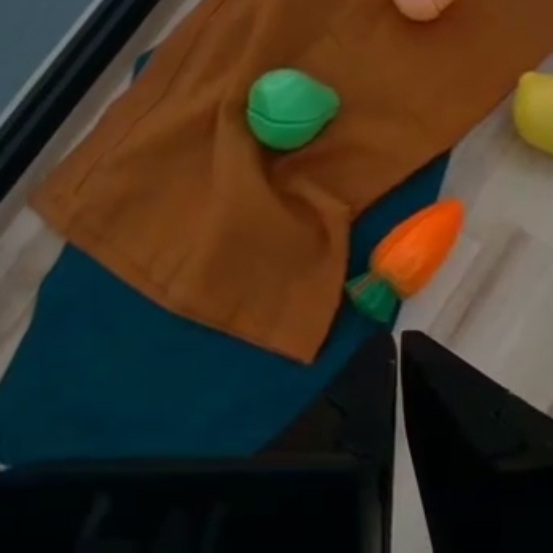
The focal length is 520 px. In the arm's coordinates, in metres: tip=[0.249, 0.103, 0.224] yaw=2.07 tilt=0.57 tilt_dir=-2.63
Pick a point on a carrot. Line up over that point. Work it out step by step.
Carrot: at (407, 255)
Where the gripper would land: (371, 379)
Offset right in the image ~ 0.021 m
Offset up in the image ~ 0.073 m
Image right, in the arm's axes = (cos(yaw), sin(yaw)) = (cos(2.07), sin(2.07)) = (-0.479, 0.878)
Image up, in the arm's axes = (-sin(yaw), cos(yaw)) = (-0.878, -0.479)
Move = offset right * image right + offset up * image up = 0.021 * (-0.479, 0.878) + 0.073 * (-0.878, -0.479) = (-0.074, -0.017) m
Goal = tip + move = (0.249, 0.103) + (-0.074, -0.017) = (0.175, 0.086) m
Distance to move = sqrt((-0.074)**2 + (-0.017)**2) = 0.076 m
Lined up before moving (within 0.02 m)? 0.076 >= 0.02, so no
